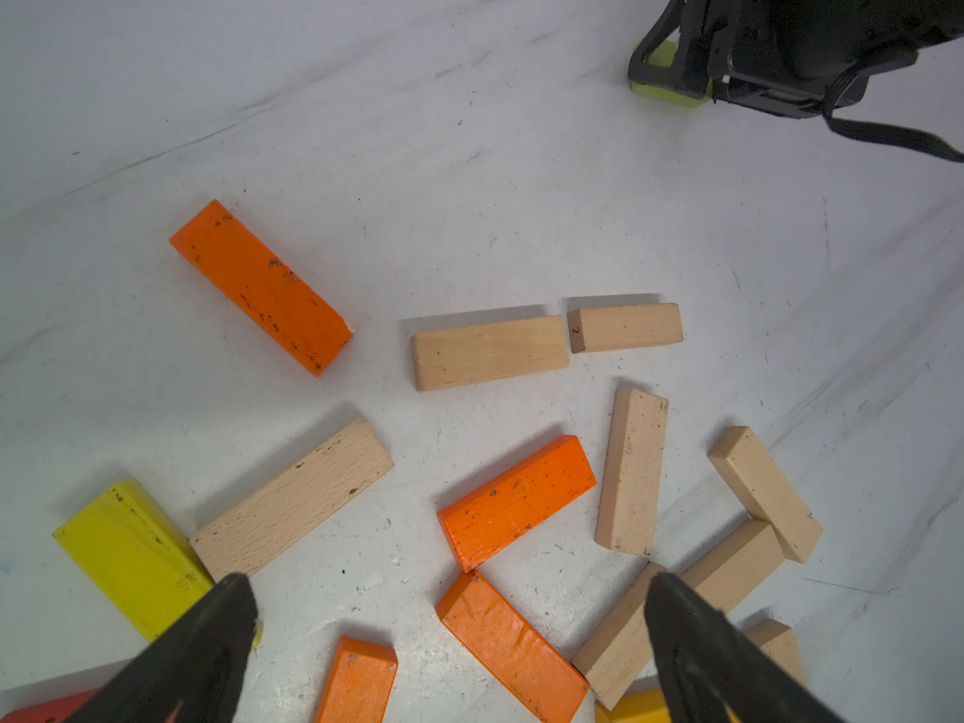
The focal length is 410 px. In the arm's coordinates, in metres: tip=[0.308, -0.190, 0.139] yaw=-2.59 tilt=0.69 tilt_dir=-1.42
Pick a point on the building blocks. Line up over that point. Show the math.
Building blocks: at (513, 499)
Where the gripper would land: (363, 501)
Error right in the image ≈ 0.077 m
Error up in the image ≈ -0.001 m
Image right, in the arm's axes = (cos(yaw), sin(yaw)) = (cos(-2.59), sin(-2.59)) = (-0.852, -0.524)
Image up, in the arm's axes = (-sin(yaw), cos(yaw)) = (0.524, -0.852)
Move = error right × image right + error up × image up = 0.077 × (-0.852, -0.524) + (-0.001) × (0.524, -0.852) = (-0.066, -0.039) m
Goal = tip + move = (0.308, -0.190) + (-0.066, -0.039) = (0.242, -0.229) m
Length of the move = √((-0.066)² + (-0.039)²) = 0.077 m
Lined up before the move (within 0.02 m)? 0.077 ≥ 0.02, so no
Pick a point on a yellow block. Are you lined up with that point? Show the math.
Yellow block: at (134, 561)
Where the gripper would land: (363, 501)
Error right in the image ≈ -0.096 m
Error up in the image ≈ -0.017 m
Image right, in the arm's axes = (cos(yaw), sin(yaw)) = (cos(-2.59), sin(-2.59)) = (-0.852, -0.524)
Image up, in the arm's axes = (-sin(yaw), cos(yaw)) = (0.524, -0.852)
Move = error right × image right + error up × image up = -0.096 × (-0.852, -0.524) + (-0.017) × (0.524, -0.852) = (0.073, 0.065) m
Goal = tip + move = (0.308, -0.190) + (0.073, 0.065) = (0.381, -0.125) m
Length of the move = √(0.073² + 0.065²) = 0.098 m
Lined up (within 0.02 m)? 0.098 ≥ 0.02, so no
